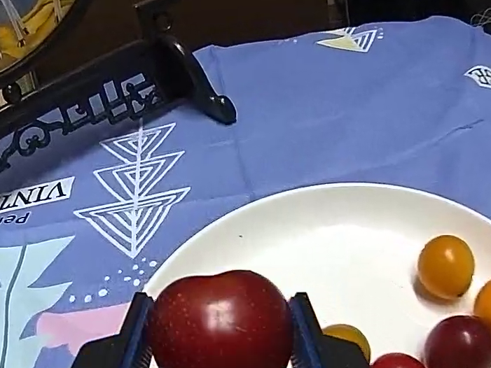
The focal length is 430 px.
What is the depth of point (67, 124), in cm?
41.7
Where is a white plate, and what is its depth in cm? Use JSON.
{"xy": [365, 229], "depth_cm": 27.8}
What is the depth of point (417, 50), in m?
0.50
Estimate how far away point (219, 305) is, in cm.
9.9
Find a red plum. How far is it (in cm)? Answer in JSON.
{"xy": [220, 334], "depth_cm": 9.5}
